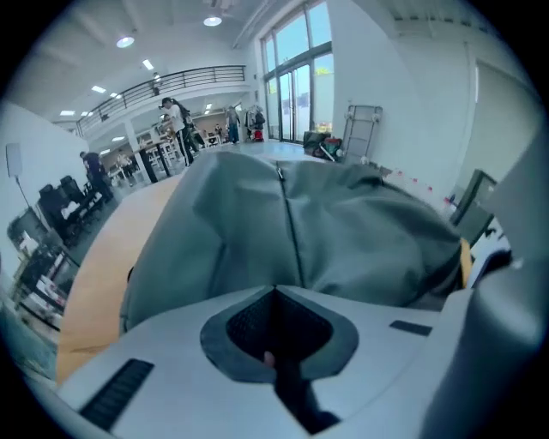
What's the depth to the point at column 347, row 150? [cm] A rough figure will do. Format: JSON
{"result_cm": 212}
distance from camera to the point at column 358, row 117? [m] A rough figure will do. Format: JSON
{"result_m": 1.69}
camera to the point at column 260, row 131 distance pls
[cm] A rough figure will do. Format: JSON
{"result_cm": 481}
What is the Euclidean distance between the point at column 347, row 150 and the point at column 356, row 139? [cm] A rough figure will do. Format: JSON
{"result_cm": 27}
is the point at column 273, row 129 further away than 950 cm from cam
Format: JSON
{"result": false}
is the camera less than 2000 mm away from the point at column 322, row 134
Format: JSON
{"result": false}
